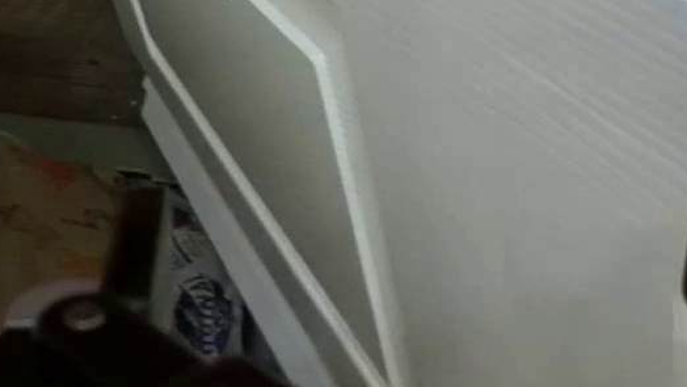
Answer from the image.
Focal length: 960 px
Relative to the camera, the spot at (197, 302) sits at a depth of 43 in.
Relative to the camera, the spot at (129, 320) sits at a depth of 4 in.
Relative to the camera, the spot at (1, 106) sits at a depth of 48 in.
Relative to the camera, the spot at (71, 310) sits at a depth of 4 in.
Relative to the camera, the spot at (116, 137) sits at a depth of 51 in.
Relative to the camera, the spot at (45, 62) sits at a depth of 48 in.
